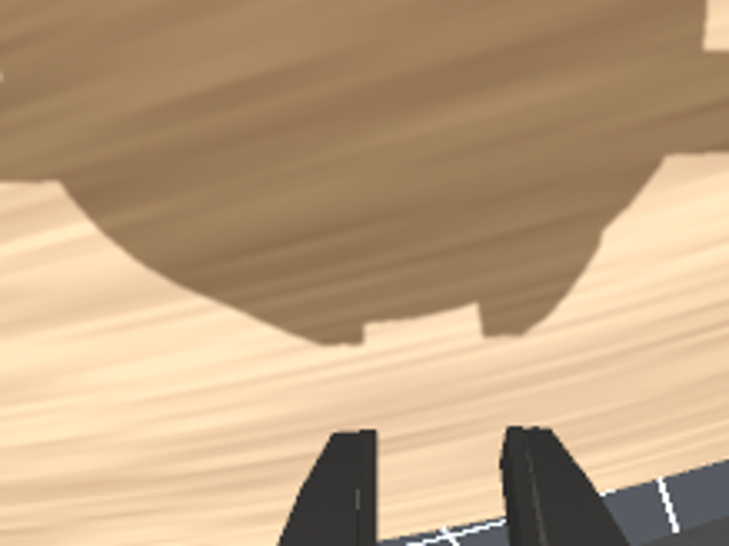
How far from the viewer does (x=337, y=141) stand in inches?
3.91

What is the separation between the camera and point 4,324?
0.394 ft

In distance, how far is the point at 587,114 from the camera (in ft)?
0.322

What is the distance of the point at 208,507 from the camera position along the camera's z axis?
15.7 cm

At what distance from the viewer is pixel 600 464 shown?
15.2 centimetres

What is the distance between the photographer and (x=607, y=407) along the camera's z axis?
140mm

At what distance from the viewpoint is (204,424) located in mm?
138

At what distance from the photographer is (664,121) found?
3.91 inches

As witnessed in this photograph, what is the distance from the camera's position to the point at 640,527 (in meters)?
0.173
